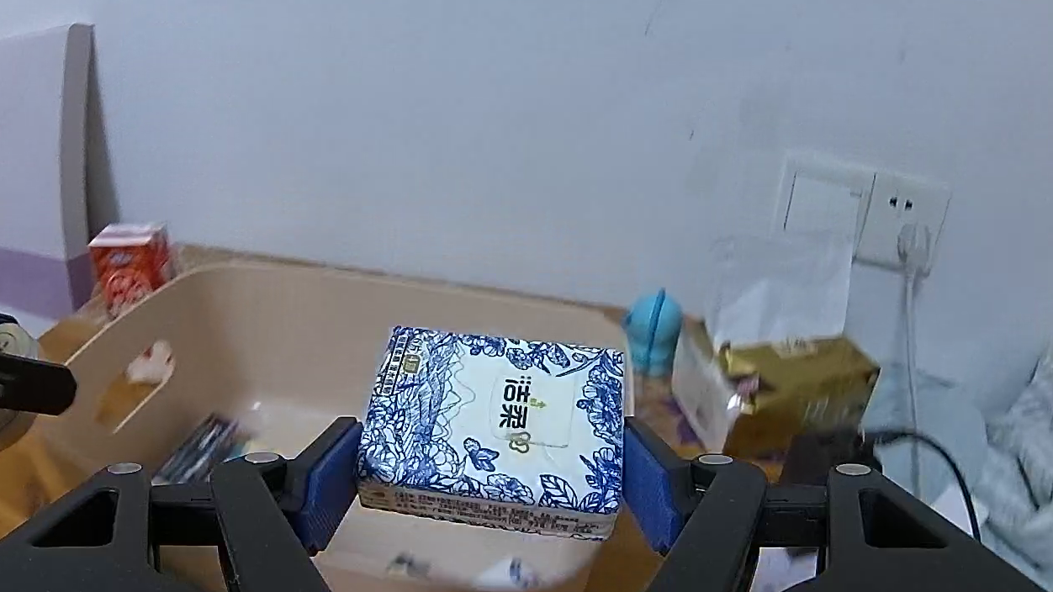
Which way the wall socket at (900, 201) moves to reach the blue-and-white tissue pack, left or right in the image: left.
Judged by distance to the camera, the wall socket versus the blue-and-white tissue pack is farther.
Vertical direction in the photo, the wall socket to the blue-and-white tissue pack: down.
